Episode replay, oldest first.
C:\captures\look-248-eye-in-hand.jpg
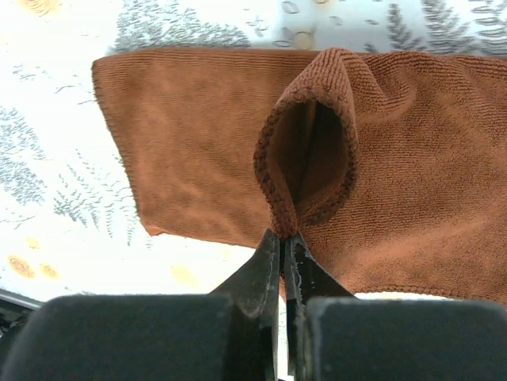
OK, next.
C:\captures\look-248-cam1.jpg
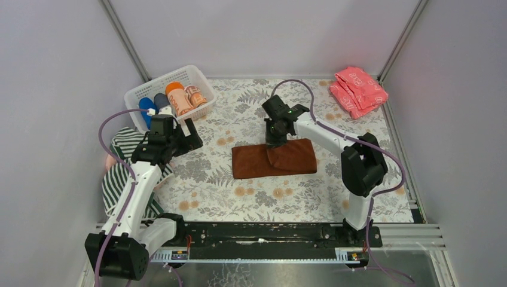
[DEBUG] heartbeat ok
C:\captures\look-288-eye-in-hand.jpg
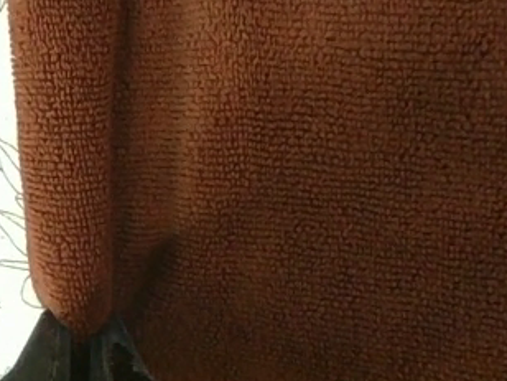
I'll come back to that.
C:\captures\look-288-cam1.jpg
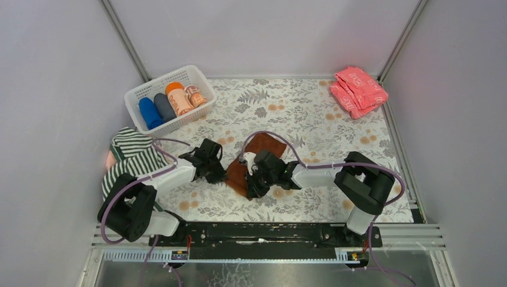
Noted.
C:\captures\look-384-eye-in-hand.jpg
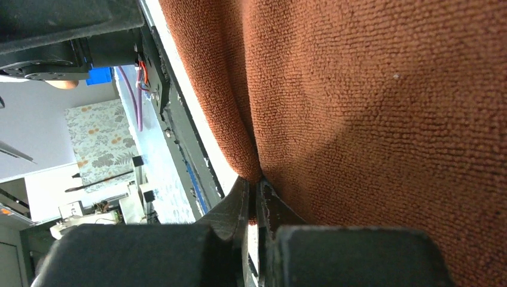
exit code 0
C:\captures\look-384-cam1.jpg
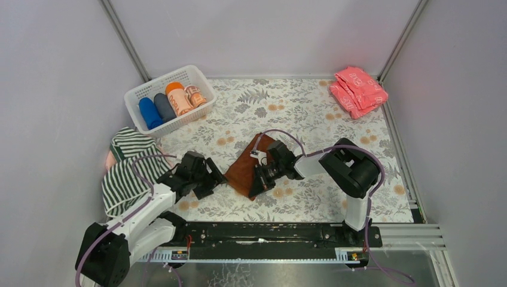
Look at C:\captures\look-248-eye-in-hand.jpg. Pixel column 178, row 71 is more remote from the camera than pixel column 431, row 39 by 4.9 cm.
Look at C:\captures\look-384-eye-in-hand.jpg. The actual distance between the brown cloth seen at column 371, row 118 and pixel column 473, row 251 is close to 4.0 cm.
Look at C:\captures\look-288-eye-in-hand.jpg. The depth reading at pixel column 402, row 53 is 12.4 cm.
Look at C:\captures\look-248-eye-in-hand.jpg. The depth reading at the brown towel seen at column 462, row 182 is 17.6 cm.
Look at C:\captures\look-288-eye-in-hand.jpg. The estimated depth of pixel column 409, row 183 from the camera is 12.7 cm.
